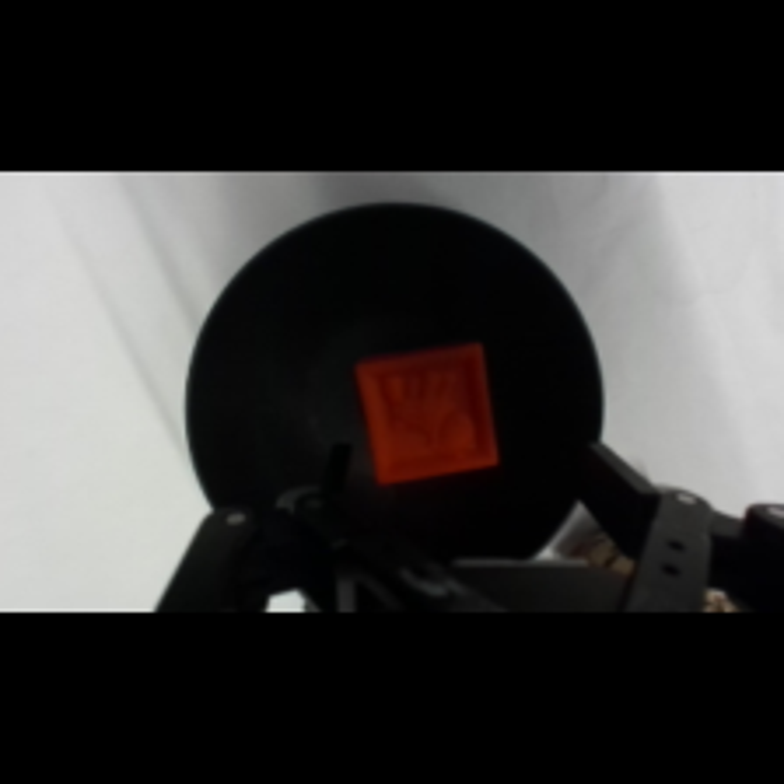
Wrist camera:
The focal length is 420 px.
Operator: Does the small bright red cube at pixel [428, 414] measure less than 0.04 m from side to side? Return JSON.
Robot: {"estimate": false}
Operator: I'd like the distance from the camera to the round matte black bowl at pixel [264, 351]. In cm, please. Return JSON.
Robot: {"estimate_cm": 21.1}
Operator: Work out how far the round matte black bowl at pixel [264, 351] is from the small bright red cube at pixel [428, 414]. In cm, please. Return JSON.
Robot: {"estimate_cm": 8.8}
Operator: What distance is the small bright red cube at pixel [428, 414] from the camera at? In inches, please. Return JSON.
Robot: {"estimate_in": 7.5}
